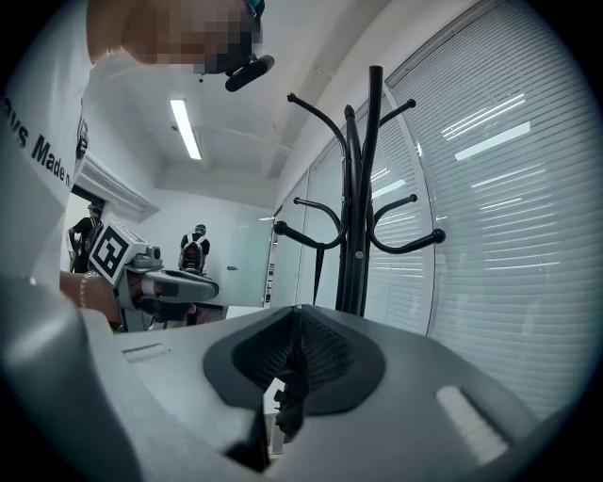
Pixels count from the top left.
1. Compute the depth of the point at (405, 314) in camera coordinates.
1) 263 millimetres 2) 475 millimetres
2
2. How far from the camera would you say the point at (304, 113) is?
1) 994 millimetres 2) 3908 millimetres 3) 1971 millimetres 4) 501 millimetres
3
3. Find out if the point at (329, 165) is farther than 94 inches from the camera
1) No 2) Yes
1
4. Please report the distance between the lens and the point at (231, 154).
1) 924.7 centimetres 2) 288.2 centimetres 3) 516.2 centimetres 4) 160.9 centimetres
2
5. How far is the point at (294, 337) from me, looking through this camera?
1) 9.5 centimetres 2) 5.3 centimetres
1
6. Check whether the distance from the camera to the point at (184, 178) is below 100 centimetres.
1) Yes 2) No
2
